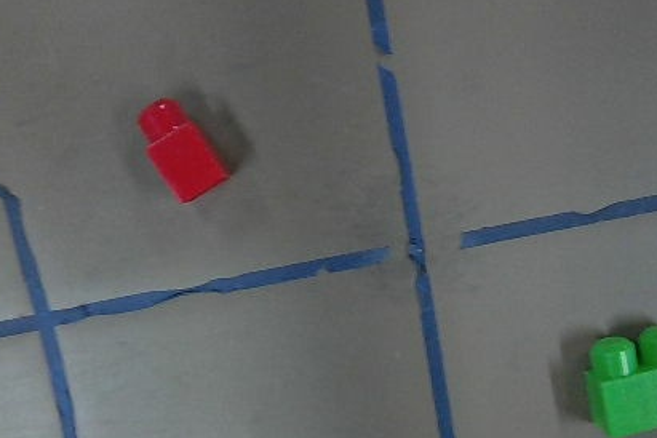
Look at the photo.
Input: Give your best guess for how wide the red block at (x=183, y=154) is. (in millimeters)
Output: around 32 mm
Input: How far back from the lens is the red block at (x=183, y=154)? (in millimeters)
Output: around 421 mm
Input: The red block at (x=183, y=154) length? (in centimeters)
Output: around 6 cm
